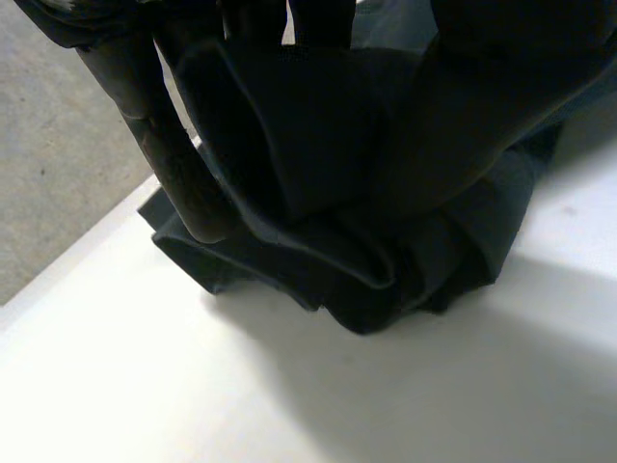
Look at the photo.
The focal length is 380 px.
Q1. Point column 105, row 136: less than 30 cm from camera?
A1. No

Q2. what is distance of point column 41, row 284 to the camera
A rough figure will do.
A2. 48 cm

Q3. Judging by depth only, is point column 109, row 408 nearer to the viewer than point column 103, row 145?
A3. Yes

